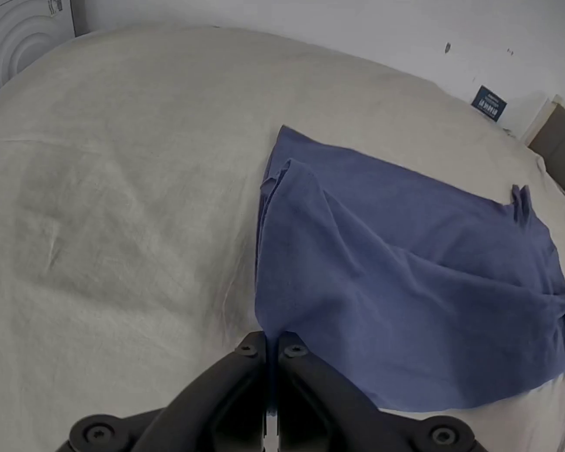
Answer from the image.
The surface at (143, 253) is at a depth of 7.5 in.
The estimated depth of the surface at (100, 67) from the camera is 15.0 in.
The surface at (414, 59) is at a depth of 28.3 in.
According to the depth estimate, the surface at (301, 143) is 11.9 in from the camera.
